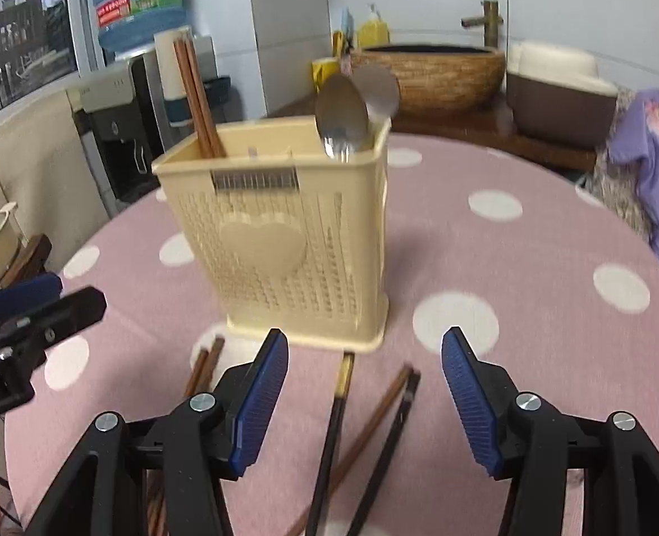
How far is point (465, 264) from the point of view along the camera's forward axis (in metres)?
0.31

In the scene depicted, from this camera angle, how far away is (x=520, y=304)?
26.6cm

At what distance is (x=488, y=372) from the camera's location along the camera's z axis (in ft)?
0.30

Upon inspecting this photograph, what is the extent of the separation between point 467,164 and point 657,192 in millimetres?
390

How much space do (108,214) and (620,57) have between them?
1.68m

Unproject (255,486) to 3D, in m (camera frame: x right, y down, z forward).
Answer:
(-0.050, 0.138, 0.185)

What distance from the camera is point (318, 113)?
0.677 feet

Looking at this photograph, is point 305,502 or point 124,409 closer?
point 305,502

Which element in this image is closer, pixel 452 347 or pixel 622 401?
pixel 452 347

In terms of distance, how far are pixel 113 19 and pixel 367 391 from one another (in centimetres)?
95.9

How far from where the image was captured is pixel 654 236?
0.43 meters

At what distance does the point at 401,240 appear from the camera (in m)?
0.36

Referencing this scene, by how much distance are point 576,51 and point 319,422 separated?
0.68 meters

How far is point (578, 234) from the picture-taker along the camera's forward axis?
0.32 m

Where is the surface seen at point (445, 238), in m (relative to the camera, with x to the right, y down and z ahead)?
(0.122, -0.031, 0.349)

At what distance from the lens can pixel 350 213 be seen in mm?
176

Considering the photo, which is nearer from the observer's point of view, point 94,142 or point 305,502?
point 305,502

